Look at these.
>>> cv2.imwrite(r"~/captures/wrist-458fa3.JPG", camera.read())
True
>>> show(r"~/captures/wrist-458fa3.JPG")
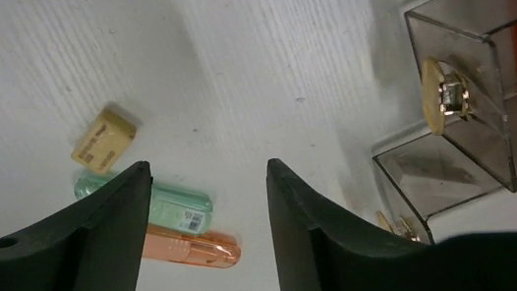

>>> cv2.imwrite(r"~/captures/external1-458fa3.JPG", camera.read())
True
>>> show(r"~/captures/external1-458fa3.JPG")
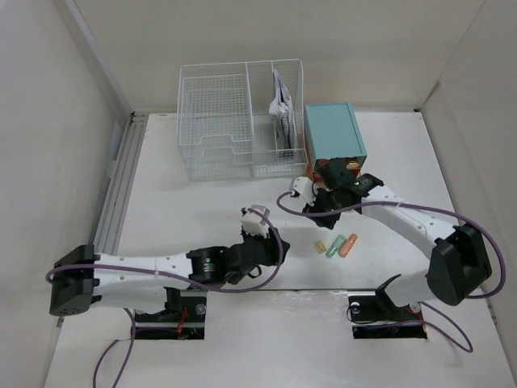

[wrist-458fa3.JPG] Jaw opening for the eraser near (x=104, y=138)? Roughly 0.023 m.
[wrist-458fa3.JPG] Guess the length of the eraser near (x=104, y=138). That's around 0.036 m.
